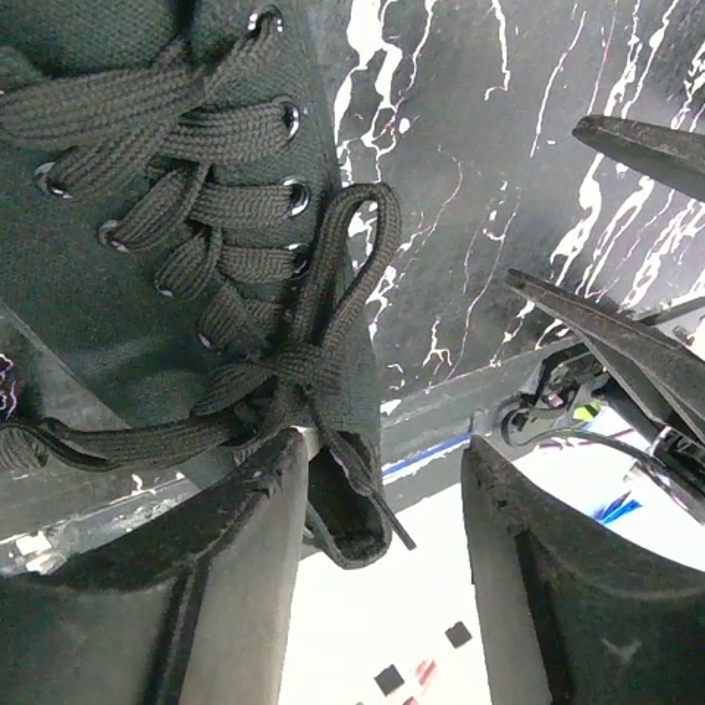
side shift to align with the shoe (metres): 0.05 to the left
